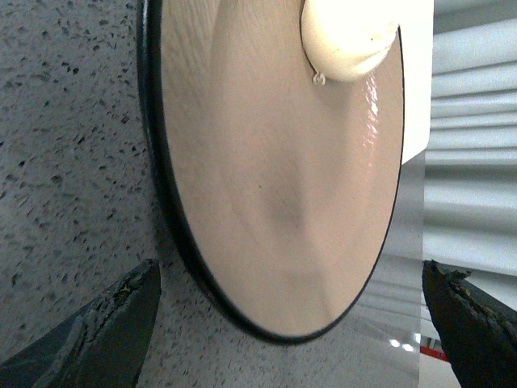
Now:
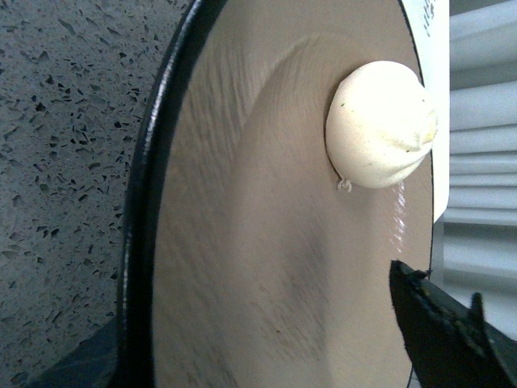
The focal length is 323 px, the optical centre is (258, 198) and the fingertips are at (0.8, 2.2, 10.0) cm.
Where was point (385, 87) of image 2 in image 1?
out of view
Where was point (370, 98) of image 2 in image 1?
out of view
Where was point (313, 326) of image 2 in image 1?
[292, 197]
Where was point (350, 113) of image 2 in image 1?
[321, 3]
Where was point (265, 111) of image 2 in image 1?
out of view
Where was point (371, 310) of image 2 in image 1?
[345, 196]
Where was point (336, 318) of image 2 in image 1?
[312, 198]
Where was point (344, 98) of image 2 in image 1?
out of view
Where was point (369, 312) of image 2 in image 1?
[343, 197]
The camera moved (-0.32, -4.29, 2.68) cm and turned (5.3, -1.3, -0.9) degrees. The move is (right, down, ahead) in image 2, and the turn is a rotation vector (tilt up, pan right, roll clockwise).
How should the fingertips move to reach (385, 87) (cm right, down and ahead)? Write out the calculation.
In image 1: out of view, so can't triangulate
Estimated depth ≈ 12.9 cm
Right of the camera = (x - centre x) × depth / focal length = (385 - 258) × 12.9 / 323 = 5.1 cm
Down from the camera = (y - centre y) × depth / focal length = (87 - 198) × 12.9 / 323 = -4.4 cm
Offset = (right, down, depth) - fingertips = (5.1, -4.4, 12.9) - (0.8, 2.2, 10.0) = (4.3, -6.6, 2.9) cm
If I closed now, would that point be between the fingertips? no
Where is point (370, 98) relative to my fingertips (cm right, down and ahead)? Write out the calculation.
In image 1: out of view, so can't triangulate
Estimated depth ≈ 12.9 cm
Right of the camera = (x - centre x) × depth / focal length = (370 - 258) × 12.9 / 323 = 4.5 cm
Down from the camera = (y - centre y) × depth / focal length = (98 - 198) × 12.9 / 323 = -4.0 cm
Offset = (right, down, depth) - fingertips = (4.5, -4.0, 12.9) - (0.8, 2.2, 10.0) = (3.7, -6.2, 2.9) cm
If I closed now, would that point be between the fingertips? no
